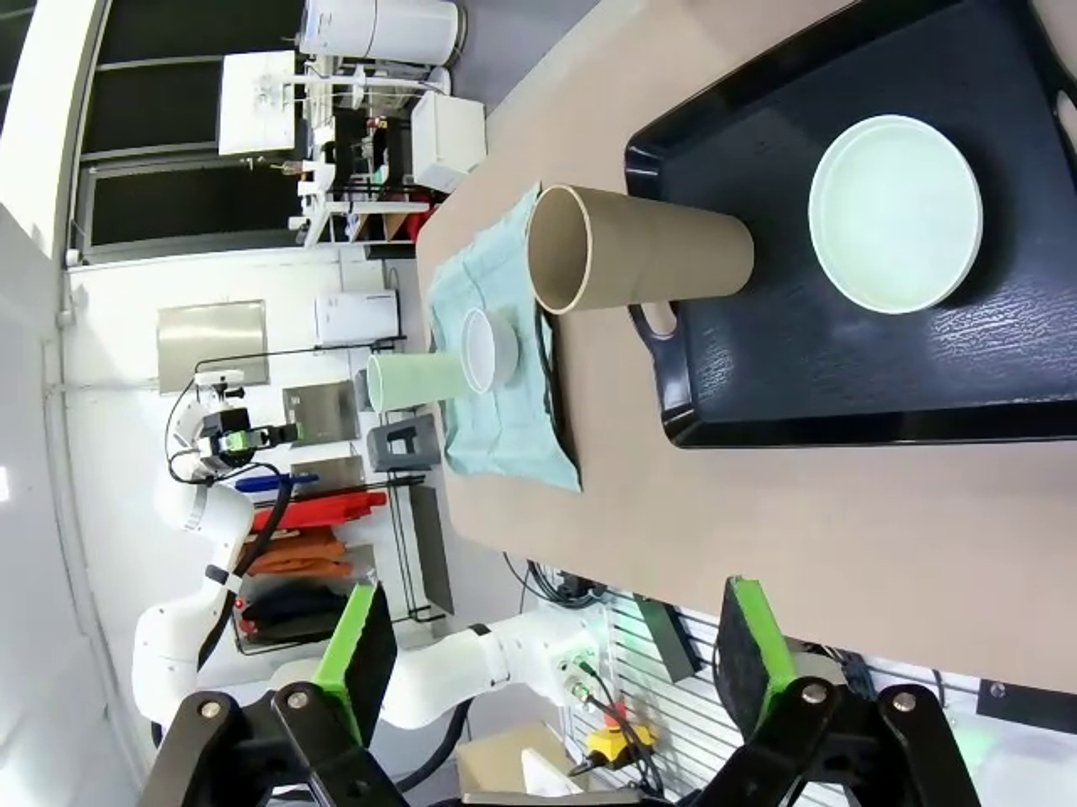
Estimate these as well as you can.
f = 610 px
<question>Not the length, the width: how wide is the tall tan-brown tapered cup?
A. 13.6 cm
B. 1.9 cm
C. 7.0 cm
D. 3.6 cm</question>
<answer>C</answer>
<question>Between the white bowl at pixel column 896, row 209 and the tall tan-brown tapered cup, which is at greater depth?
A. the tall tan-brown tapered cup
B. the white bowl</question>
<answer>A</answer>
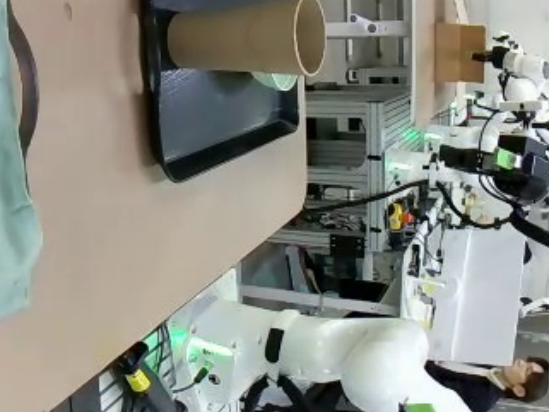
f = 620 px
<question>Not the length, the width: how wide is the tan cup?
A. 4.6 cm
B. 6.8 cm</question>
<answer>B</answer>
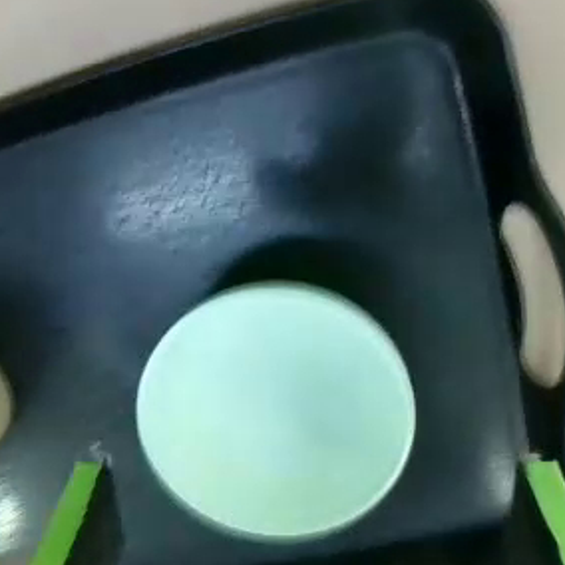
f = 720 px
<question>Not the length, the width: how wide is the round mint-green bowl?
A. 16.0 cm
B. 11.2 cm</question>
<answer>B</answer>
